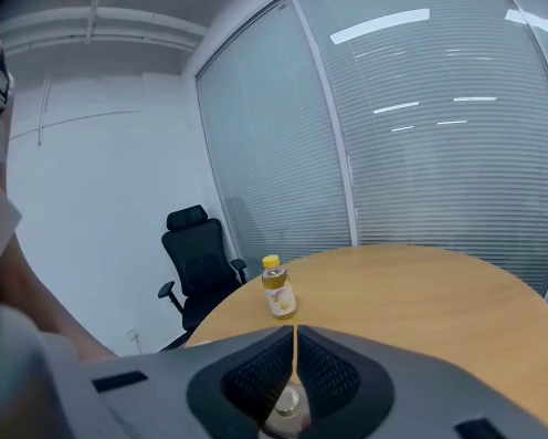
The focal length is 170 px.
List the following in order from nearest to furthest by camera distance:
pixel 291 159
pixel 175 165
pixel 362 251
pixel 362 251, pixel 291 159, pixel 175 165

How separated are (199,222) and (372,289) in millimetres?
1385

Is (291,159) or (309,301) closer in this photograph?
(309,301)

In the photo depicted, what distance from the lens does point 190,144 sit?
150.7 centimetres

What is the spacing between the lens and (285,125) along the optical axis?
35.41 inches

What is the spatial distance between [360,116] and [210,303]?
4.743ft

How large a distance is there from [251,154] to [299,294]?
0.950 metres

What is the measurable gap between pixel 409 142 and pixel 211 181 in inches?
56.26

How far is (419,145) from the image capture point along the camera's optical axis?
20.39 inches

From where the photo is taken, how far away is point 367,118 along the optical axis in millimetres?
629

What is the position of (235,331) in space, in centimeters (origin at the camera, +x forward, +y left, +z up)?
(39.4, 11.1, -30.0)

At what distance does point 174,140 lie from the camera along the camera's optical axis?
1.409 m

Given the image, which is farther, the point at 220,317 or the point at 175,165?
the point at 175,165

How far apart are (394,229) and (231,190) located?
3.821 ft

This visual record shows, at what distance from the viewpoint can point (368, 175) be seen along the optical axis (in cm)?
69.2

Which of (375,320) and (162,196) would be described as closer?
(375,320)

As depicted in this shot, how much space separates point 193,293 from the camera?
1251 millimetres

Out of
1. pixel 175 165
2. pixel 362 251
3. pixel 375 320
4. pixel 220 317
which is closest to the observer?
pixel 375 320

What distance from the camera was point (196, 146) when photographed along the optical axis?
1478mm

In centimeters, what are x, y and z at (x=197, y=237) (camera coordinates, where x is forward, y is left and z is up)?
(135.6, 64.7, -13.7)

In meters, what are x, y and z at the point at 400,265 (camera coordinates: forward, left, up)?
(0.476, -0.445, -0.155)

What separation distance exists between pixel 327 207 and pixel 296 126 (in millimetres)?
471

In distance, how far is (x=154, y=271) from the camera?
121.8cm
